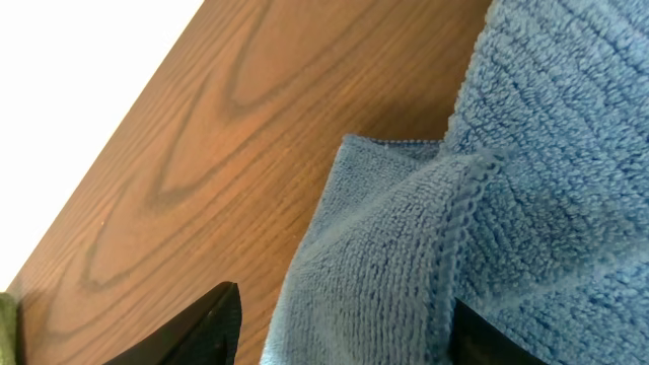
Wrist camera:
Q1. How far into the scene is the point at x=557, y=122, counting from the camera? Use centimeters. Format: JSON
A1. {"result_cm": 9.8}

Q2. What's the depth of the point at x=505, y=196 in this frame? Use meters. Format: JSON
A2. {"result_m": 0.101}

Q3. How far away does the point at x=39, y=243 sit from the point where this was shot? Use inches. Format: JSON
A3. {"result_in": 13.9}

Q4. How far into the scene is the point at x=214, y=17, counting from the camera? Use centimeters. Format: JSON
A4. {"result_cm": 24.5}

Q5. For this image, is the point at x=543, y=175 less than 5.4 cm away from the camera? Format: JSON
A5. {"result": false}

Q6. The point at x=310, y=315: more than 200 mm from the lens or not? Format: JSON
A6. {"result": false}

